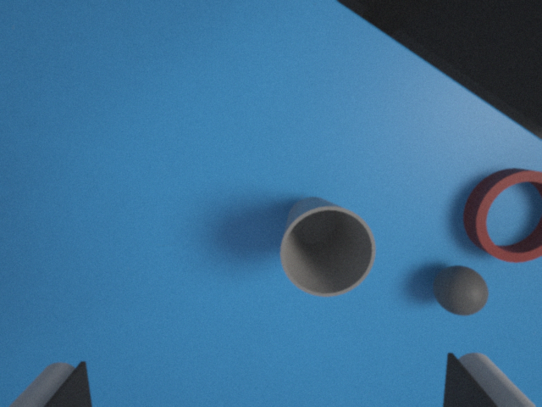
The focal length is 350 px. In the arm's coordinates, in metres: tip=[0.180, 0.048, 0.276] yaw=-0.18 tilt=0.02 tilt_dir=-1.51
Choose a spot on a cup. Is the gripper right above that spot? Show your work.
Cup: pixel (326, 248)
Going straight down, the gripper lands at: (266, 200)
Error right in the picture ≈ 0.061 m
Error up in the picture ≈ -0.049 m
Picture right, in the arm's axes = (cos(yaw), sin(yaw)) = (cos(-0.18), sin(-0.18)) = (0.984, -0.179)
Picture up, in the arm's axes = (-sin(yaw), cos(yaw)) = (0.179, 0.984)
Move = error right × picture right + error up × picture up = 0.061 × (0.984, -0.179) + (-0.049) × (0.179, 0.984) = (0.051, -0.059) m
New position = tip + move = (0.180, 0.048) + (0.051, -0.059) = (0.231, -0.011) m
Length of the move = √(0.051² + (-0.059)²) = 0.078 m
Lined up (within 0.02 m)? 0.078 ≥ 0.02, so no
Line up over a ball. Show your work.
Ball: pixel (461, 290)
Going straight down, the gripper lands at: (266, 200)
Error right in the picture ≈ 0.191 m
Error up in the picture ≈ -0.087 m
Picture right, in the arm's axes = (cos(yaw), sin(yaw)) = (cos(-0.18), sin(-0.18)) = (0.984, -0.179)
Picture up, in the arm's axes = (-sin(yaw), cos(yaw)) = (0.179, 0.984)
Move = error right × picture right + error up × picture up = 0.191 × (0.984, -0.179) + (-0.087) × (0.179, 0.984) = (0.172, -0.120) m
New position = tip + move = (0.180, 0.048) + (0.172, -0.120) = (0.352, -0.072) m
Length of the move = √(0.172² + (-0.120)²) = 0.210 m
Lined up before the move (within 0.02 m)? 0.210 ≥ 0.02, so no
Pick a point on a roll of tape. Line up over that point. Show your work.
Roll of tape: pixel (481, 207)
Going straight down, the gripper lands at: (266, 200)
Error right in the picture ≈ 0.217 m
Error up in the picture ≈ -0.008 m
Picture right, in the arm's axes = (cos(yaw), sin(yaw)) = (cos(-0.18), sin(-0.18)) = (0.984, -0.179)
Picture up, in the arm's axes = (-sin(yaw), cos(yaw)) = (0.179, 0.984)
Move = error right × picture right + error up × picture up = 0.217 × (0.984, -0.179) + (-0.008) × (0.179, 0.984) = (0.212, -0.047) m
New position = tip + move = (0.180, 0.048) + (0.212, -0.047) = (0.392, 0.001) m
Length of the move = √(0.212² + (-0.047)²) = 0.217 m
Lined up before the move (within 0.02 m)? 0.217 ≥ 0.02, so no
